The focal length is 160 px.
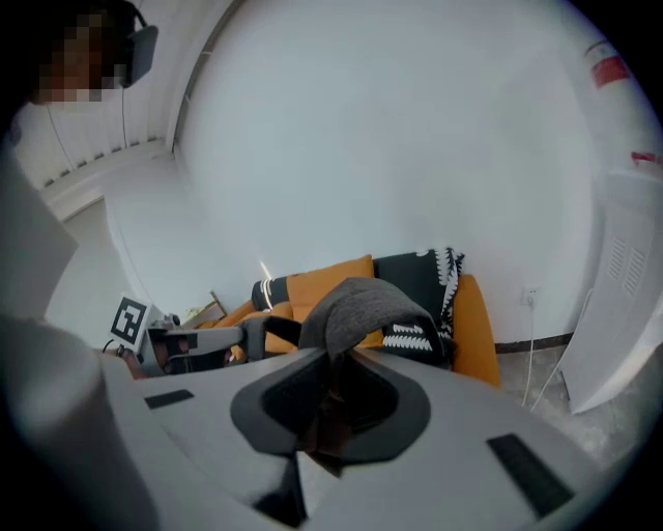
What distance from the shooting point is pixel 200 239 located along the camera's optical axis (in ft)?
4.78

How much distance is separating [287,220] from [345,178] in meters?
0.42

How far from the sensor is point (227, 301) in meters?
1.61

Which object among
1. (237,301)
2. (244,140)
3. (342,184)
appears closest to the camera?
(342,184)

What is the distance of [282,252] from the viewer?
0.99 meters

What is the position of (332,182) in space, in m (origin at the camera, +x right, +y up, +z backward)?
(-0.006, 0.366, -0.634)

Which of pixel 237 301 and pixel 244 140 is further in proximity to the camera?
pixel 237 301

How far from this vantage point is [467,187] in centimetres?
39.5

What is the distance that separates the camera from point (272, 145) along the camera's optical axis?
67.1cm

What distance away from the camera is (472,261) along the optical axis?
0.49 meters

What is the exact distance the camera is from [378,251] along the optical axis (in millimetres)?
677

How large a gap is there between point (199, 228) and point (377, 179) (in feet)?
6.36

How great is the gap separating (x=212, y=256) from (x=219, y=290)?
0.40m

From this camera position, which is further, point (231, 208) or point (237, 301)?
point (237, 301)

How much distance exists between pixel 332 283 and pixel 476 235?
2.005 ft

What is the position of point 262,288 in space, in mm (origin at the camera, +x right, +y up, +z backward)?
(-612, -197, -1281)

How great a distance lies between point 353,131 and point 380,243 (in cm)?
46.6

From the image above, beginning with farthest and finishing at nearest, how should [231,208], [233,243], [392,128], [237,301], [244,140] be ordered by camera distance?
[237,301] > [233,243] > [231,208] > [244,140] > [392,128]

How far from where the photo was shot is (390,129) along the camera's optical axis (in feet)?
1.40

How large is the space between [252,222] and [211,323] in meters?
1.19

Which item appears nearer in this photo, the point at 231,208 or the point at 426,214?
the point at 426,214

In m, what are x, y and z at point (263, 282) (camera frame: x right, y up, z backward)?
(-0.590, -0.140, -1.256)

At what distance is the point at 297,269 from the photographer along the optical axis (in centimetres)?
98.0
